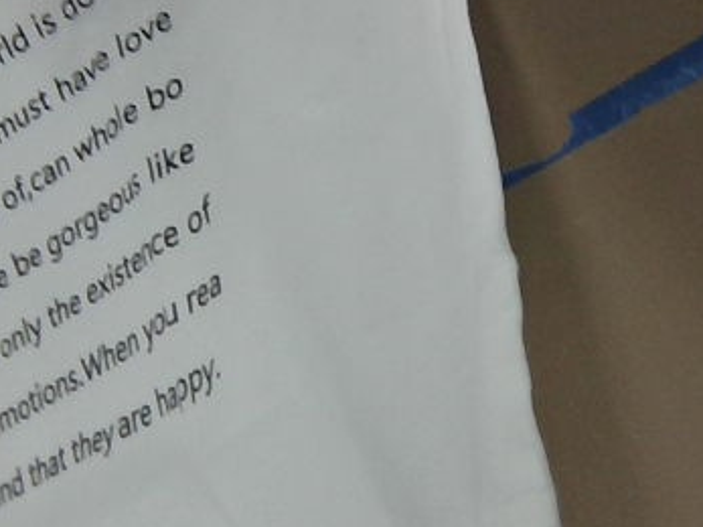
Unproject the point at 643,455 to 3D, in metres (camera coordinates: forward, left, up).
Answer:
(0.286, -0.089, -0.058)

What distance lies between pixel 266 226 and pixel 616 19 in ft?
0.384

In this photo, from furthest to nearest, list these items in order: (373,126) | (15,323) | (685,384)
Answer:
(15,323)
(685,384)
(373,126)

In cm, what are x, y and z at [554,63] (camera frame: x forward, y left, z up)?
(26.9, -6.0, 5.9)

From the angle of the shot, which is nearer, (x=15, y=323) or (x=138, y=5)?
(x=138, y=5)

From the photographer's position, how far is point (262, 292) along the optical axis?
0.891ft

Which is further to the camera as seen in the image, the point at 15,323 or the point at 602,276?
the point at 15,323

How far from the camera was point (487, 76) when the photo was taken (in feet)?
0.906

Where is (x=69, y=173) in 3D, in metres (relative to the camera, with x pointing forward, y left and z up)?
(0.288, 0.084, 0.027)

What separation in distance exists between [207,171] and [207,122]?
0.046 feet

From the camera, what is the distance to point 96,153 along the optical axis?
284 millimetres

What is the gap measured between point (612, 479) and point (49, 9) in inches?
8.82

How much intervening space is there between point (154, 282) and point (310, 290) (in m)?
0.048

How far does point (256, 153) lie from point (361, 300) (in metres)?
0.052

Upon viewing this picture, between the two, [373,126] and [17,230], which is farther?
[17,230]

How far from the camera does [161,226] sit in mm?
279

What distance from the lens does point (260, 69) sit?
0.268 meters

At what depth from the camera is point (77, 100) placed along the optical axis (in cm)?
28.4

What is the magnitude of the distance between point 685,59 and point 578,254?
0.215 feet

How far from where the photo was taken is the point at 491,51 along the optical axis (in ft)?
0.899

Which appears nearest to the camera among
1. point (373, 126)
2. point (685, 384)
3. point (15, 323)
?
point (373, 126)

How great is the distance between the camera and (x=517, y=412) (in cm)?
19.2

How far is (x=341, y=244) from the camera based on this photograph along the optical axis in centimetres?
26.3
